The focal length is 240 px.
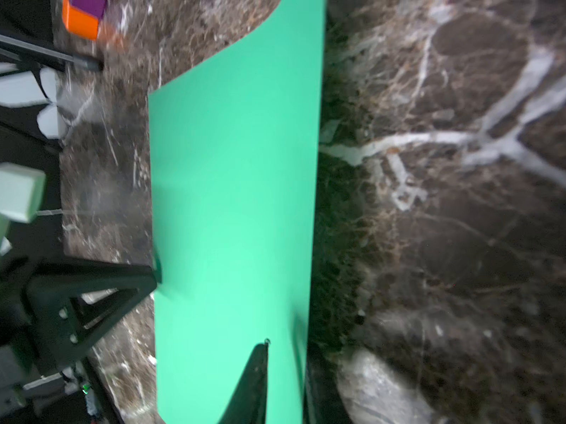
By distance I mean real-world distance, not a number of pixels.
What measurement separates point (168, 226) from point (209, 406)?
0.412 feet

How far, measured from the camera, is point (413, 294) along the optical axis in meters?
0.088

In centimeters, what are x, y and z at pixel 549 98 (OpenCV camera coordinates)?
(7.3, -2.9, 6.6)

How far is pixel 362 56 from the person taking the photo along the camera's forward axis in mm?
97

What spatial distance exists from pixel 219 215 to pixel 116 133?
226 mm

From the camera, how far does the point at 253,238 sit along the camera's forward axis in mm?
119

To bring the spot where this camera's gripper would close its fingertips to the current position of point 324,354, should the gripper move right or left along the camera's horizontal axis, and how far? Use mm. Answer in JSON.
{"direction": "right", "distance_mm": 20}

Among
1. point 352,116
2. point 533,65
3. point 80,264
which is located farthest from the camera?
point 80,264

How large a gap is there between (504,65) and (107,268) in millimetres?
255

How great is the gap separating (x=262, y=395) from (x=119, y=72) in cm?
32.5

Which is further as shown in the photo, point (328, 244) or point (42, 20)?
point (42, 20)

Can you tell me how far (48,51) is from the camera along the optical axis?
0.893 ft

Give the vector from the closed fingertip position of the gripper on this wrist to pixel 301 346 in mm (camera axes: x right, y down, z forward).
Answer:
(8, 3, 10)

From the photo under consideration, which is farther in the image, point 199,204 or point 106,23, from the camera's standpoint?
point 106,23

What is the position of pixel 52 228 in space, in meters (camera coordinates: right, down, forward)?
(-0.518, 0.036, 0.530)

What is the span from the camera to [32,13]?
1.580 ft

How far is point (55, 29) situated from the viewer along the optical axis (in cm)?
45.9

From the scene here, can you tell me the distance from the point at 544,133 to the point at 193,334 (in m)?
0.198

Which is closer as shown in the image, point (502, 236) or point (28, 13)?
point (502, 236)

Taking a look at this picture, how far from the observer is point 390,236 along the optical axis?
93mm

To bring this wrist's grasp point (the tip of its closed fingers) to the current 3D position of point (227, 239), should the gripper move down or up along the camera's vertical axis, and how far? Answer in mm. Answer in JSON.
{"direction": "up", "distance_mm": 38}

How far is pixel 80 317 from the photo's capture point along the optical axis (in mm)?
182

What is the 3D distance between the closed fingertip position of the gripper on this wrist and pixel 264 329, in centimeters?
2.3

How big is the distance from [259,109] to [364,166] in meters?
0.058

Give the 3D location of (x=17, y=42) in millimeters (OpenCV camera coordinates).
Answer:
(-290, -172, 262)

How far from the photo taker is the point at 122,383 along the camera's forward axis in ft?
1.002

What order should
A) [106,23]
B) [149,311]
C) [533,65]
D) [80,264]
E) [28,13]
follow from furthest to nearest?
[28,13] → [106,23] → [149,311] → [80,264] → [533,65]
